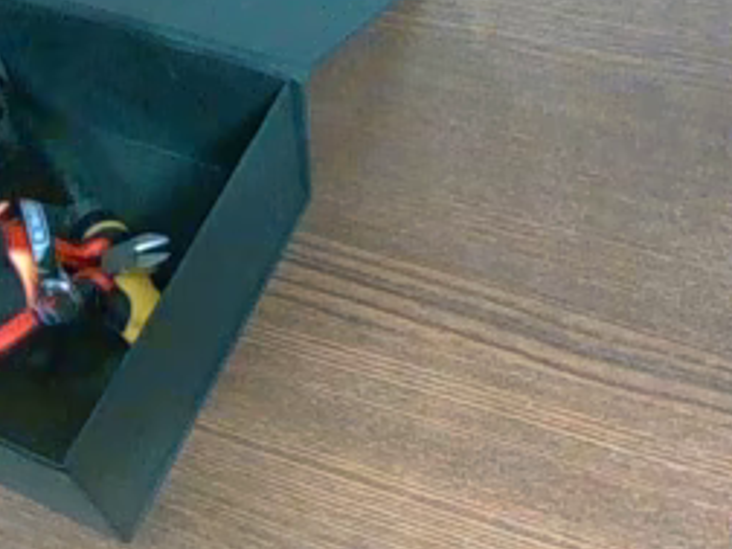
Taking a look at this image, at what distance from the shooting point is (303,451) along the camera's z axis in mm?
383

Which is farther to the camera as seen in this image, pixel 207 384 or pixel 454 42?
pixel 454 42

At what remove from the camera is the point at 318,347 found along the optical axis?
407mm

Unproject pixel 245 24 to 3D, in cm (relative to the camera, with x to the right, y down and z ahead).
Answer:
(-5.3, -10.8, 40.6)

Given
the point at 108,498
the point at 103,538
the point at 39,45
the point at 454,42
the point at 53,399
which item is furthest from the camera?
the point at 454,42

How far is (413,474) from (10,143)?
19.9cm

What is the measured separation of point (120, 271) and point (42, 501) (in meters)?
0.10

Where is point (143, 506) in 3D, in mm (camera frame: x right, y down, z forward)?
(-87, 91, 361)

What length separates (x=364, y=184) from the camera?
0.45 metres

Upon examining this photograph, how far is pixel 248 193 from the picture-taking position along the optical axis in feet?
1.19

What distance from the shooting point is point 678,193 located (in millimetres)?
449

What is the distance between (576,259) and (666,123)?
0.09m

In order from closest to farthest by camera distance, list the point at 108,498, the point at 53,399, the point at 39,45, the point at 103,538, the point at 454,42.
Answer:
the point at 108,498
the point at 103,538
the point at 53,399
the point at 39,45
the point at 454,42

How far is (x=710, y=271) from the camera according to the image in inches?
16.83

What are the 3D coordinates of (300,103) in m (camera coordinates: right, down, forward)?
(-0.028, -0.070, 0.388)

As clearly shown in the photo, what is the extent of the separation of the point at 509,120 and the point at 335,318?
137 mm

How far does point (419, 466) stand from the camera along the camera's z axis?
1.248ft

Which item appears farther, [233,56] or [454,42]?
[454,42]

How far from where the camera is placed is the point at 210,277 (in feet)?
1.16

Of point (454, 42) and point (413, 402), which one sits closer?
point (413, 402)

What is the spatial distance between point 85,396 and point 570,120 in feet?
0.86

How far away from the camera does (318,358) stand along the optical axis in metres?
0.40

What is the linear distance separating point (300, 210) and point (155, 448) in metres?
0.14
